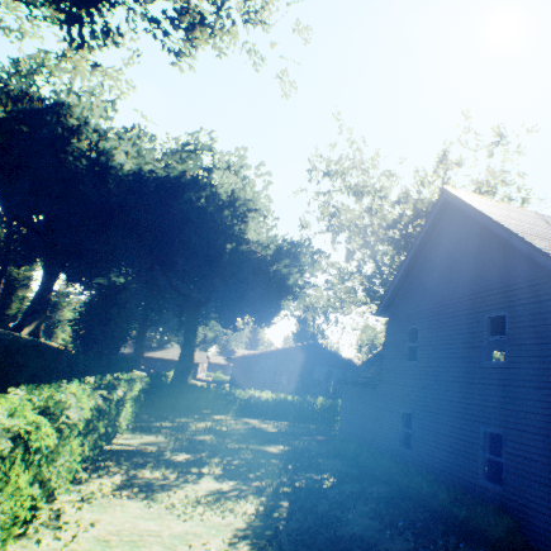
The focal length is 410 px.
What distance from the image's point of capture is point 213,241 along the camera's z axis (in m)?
38.0

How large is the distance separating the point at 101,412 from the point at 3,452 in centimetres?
743

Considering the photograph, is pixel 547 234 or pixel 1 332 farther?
pixel 1 332

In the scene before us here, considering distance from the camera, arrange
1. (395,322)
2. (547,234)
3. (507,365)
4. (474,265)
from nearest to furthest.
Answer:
1. (507,365)
2. (547,234)
3. (474,265)
4. (395,322)

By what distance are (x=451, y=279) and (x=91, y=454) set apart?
511 inches

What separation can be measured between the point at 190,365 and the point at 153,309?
27.0 feet

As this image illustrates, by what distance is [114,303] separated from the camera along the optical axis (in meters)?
30.9

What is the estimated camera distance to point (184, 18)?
9757 mm

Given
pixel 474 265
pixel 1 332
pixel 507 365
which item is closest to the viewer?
pixel 507 365

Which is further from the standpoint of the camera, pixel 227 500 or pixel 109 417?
pixel 109 417

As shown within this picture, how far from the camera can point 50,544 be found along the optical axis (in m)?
7.27

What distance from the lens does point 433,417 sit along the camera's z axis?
1415cm

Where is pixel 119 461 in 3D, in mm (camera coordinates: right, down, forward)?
(-4796, 5871, 13093)

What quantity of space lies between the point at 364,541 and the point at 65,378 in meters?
24.6

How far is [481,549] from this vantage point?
8.73 meters

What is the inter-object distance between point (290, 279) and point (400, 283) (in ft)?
67.2

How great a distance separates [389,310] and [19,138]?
37908 millimetres

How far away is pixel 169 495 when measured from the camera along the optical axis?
34.0 ft

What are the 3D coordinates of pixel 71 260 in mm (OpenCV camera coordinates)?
(-21328, -1470, 45824)

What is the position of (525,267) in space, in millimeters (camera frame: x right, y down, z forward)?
(7380, -211, 11229)

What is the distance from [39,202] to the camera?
162 ft

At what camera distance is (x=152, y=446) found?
637 inches
